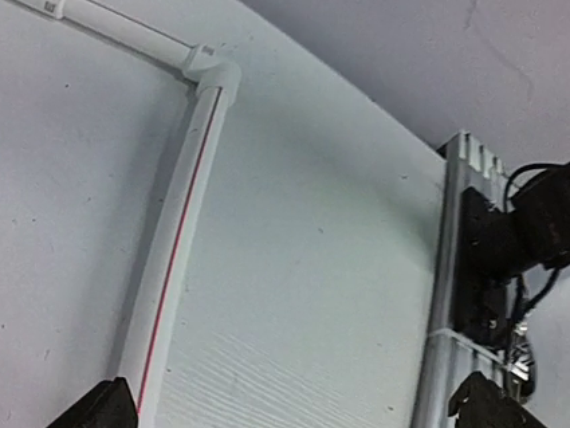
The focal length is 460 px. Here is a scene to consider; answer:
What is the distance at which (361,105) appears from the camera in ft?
1.703

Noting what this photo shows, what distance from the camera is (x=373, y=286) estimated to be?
1.269 ft

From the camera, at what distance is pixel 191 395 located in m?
0.264

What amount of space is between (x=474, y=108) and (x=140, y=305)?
0.466 m

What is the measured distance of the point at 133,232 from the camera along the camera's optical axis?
0.978ft

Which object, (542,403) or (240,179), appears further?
(542,403)

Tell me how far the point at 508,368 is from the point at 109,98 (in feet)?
1.451

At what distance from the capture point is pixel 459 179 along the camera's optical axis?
1.715 ft

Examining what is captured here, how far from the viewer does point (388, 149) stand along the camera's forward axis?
50.2cm

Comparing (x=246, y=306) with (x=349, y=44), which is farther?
(x=349, y=44)

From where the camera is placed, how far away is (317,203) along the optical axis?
401mm

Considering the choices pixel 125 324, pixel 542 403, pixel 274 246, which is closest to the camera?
pixel 125 324

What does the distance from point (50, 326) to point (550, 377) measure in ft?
1.638

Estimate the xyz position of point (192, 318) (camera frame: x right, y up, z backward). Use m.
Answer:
(-0.060, -0.069, -0.291)

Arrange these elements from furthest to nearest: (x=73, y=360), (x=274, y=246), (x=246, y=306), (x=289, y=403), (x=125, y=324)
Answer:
(x=274, y=246)
(x=246, y=306)
(x=289, y=403)
(x=125, y=324)
(x=73, y=360)

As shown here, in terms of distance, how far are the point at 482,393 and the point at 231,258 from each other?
0.256 meters

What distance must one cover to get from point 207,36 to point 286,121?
0.401 feet

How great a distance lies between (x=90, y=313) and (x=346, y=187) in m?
0.264

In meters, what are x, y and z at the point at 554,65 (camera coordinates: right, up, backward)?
(0.326, 0.175, -0.464)

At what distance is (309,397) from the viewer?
30.3 cm

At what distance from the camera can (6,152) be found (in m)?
0.271

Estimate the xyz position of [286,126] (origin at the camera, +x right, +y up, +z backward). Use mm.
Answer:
(1, 83, -432)
